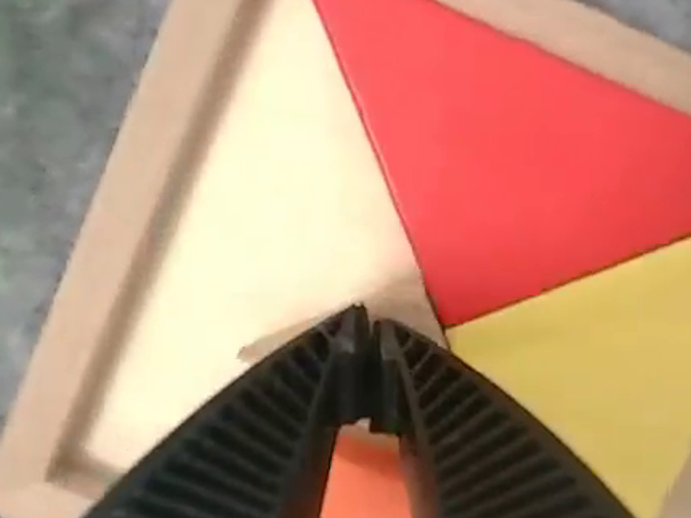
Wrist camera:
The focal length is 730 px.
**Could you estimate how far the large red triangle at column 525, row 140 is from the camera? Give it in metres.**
Approx. 0.119 metres

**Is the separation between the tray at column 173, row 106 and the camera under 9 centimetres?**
No

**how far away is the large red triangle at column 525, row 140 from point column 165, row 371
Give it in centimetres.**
Approx. 7.6 centimetres

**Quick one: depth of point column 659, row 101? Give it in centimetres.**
Approx. 11.6 centimetres

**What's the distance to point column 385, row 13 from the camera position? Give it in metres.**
Approx. 0.117 metres

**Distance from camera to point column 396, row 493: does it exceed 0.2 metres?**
No

